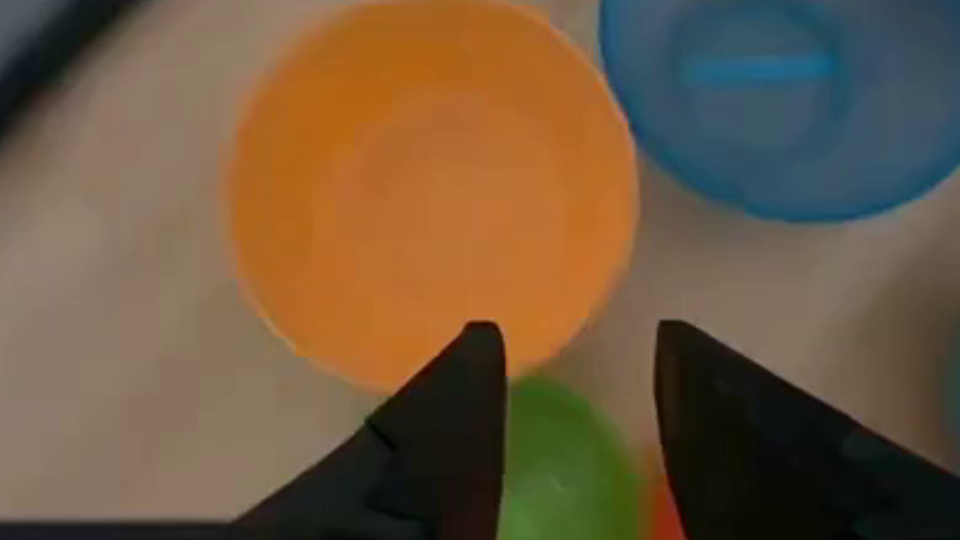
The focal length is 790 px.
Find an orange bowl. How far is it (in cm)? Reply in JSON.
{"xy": [431, 189], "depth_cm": 38.0}
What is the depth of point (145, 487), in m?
0.36
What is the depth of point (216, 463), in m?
0.36
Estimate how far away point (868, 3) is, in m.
0.39
